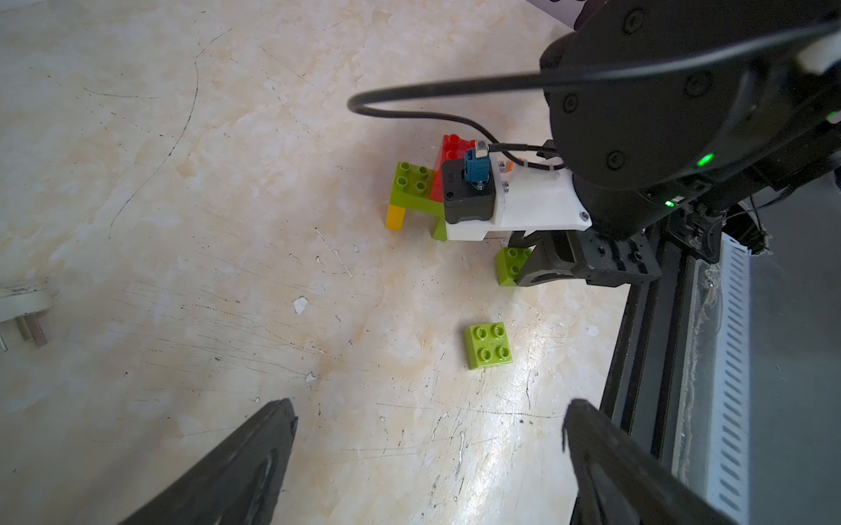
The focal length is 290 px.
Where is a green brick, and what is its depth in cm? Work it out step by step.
Position in the image: (413, 177)
Edges: (415, 210), (426, 167)
Size in pixels = sqrt((426 - 415)^2 + (210 - 167)^2) = 44 px
Actual size ≈ 3.6 cm
Distance from the camera = focal length * actual size / size in pixels = 290 * 3.6 / 44 = 23.7 cm
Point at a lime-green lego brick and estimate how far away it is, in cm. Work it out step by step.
Position in the image: (486, 337)
Edges: (466, 348), (508, 342)
Size in pixels = sqrt((508 - 466)^2 + (348 - 342)^2) = 42 px
Actual size ≈ 3.5 cm
Distance from the camera = focal length * actual size / size in pixels = 290 * 3.5 / 42 = 24.2 cm
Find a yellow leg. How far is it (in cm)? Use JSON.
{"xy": [395, 215], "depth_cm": 27.5}
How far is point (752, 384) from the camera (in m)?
0.294
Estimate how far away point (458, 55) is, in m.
0.443
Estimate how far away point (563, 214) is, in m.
0.186
